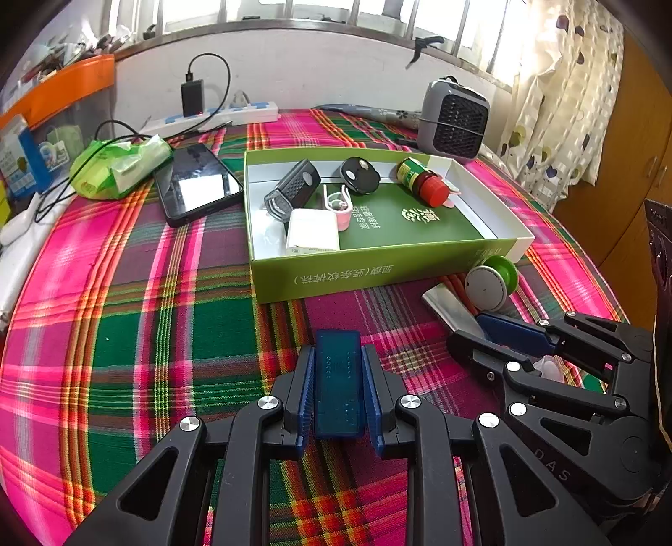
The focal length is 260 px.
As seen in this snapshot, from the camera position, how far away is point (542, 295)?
0.188 m

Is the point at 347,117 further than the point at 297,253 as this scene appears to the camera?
Yes

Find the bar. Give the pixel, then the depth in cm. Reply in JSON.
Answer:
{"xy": [445, 307], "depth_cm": 15.2}

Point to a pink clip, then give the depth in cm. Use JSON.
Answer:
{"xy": [340, 206], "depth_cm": 18.8}

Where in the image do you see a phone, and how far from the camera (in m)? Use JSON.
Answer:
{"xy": [198, 185], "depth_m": 0.202}

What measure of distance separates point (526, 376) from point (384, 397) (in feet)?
0.226

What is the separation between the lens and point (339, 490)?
0.289 ft

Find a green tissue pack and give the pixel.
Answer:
(118,168)

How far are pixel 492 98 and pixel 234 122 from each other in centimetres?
68.6

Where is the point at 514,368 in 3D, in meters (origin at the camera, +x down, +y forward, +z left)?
(0.038, 0.094, -0.083)

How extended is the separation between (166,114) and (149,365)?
0.558 metres

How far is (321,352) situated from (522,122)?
0.718 m

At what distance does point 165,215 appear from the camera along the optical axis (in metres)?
0.172

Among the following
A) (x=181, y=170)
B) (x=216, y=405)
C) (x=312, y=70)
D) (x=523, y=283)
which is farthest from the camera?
(x=312, y=70)

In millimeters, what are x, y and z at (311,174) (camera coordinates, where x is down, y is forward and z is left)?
(-96, 207, 21)

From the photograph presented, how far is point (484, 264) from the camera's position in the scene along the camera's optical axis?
17.4 centimetres

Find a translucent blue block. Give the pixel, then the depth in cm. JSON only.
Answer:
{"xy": [338, 378], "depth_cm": 10.8}

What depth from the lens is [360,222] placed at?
0.202 meters

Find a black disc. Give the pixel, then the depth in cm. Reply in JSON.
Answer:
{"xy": [360, 174], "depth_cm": 22.6}

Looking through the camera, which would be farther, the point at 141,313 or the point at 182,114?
the point at 182,114

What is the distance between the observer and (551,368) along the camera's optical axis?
4.71 inches

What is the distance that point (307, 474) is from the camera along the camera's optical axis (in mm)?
92

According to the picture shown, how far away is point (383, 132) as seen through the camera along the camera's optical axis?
1.290 ft
